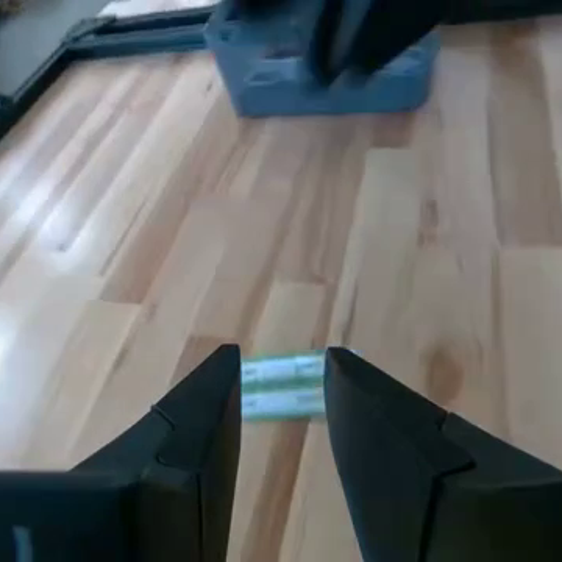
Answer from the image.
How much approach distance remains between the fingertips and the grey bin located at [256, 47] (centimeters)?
Roughly 39.7 centimeters.
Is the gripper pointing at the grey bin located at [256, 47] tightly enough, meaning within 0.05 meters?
No.
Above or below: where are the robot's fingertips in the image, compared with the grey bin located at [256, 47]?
Below.
